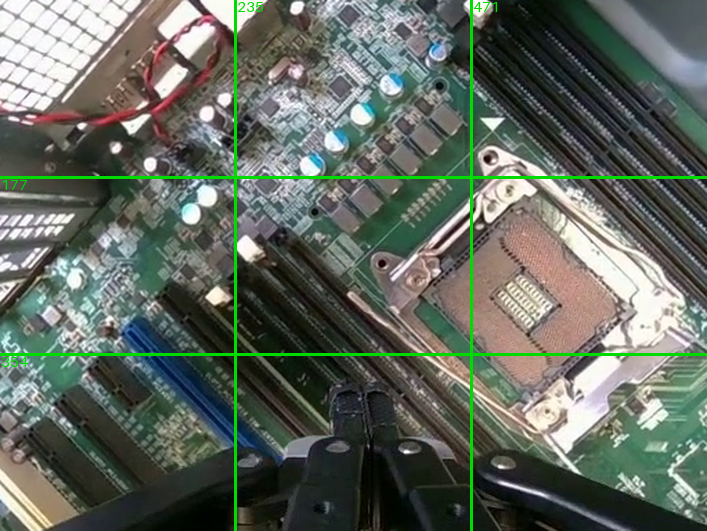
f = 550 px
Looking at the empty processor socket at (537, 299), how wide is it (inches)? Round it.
2
